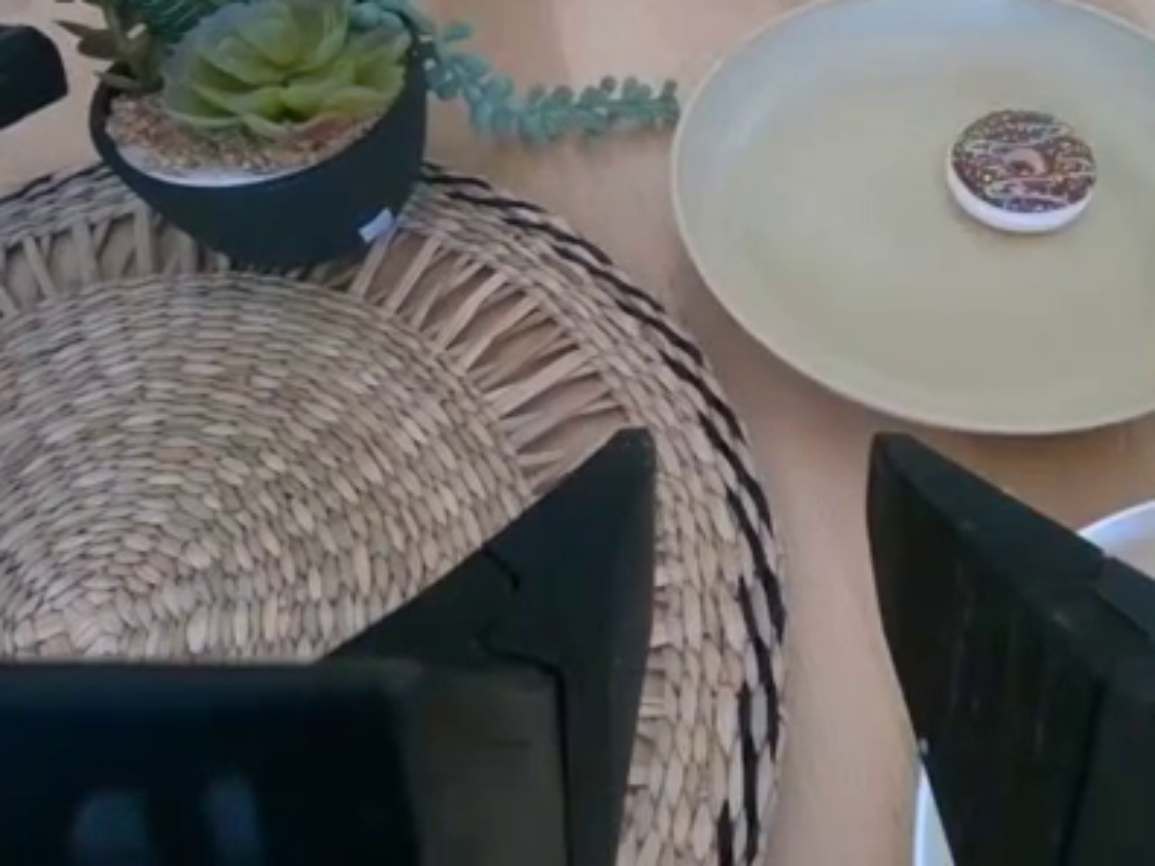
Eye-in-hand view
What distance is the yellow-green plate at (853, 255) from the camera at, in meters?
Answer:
Close to 0.317 m.
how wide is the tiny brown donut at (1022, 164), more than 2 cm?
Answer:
Yep
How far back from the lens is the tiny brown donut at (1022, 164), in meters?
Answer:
About 0.319 m.
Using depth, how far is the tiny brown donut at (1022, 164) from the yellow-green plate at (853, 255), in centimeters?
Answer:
About 6.5 cm, straight-line.
